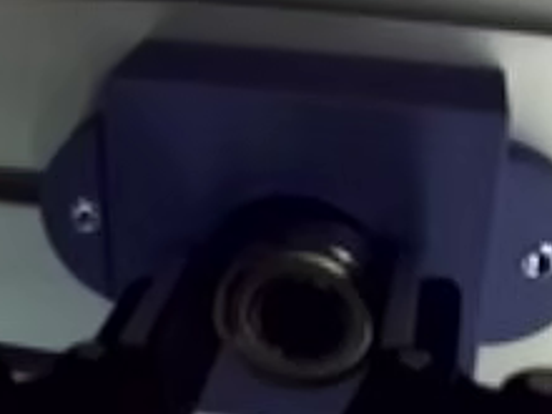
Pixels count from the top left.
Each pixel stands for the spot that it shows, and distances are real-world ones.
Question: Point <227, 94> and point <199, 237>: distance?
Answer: approx 30 millimetres

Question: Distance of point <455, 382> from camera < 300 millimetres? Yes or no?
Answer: Yes

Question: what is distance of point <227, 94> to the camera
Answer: Looks like 173 millimetres.

